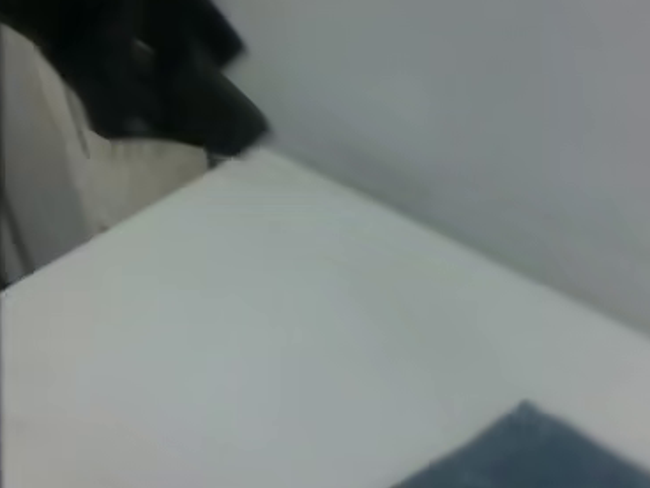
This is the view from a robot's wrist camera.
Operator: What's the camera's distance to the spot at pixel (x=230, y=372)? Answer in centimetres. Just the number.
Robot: 97.2
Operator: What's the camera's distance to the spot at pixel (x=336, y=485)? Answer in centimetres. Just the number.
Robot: 85.7
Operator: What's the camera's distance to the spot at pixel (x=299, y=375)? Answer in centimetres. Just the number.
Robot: 96.1
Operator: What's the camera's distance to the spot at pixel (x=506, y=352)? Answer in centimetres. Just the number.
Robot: 96.8
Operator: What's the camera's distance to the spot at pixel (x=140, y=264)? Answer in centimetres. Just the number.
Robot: 111.2
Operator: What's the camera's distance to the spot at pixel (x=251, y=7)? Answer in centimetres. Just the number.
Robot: 121.0
